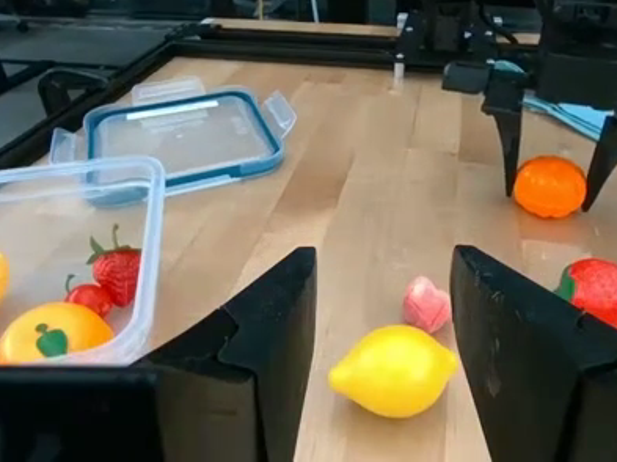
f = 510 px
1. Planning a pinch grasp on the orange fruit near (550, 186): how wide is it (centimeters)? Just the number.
4.8
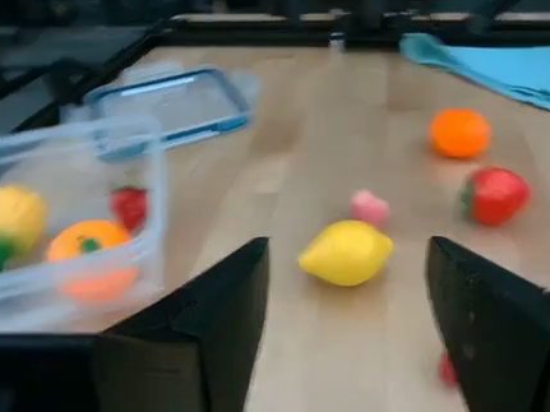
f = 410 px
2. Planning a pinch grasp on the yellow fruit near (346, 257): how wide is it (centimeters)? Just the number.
4.4
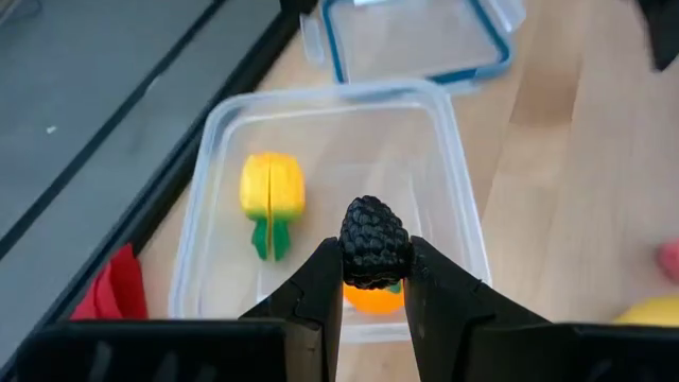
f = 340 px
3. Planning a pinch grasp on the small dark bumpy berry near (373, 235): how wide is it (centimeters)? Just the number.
2.0
